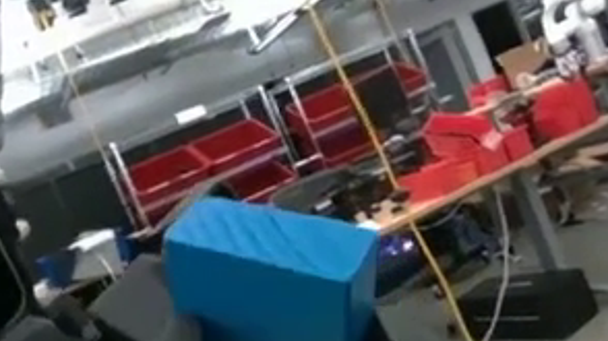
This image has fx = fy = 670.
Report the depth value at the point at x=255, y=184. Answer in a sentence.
It's about 14.6 feet away.
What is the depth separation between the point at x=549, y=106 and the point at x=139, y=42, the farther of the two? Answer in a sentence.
I'd say 4.1 feet.
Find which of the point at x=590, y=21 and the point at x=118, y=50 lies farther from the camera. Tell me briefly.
the point at x=118, y=50
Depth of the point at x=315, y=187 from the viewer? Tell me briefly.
Roughly 9.9 feet from the viewpoint.
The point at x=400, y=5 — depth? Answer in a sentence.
The depth is 16.3 feet.
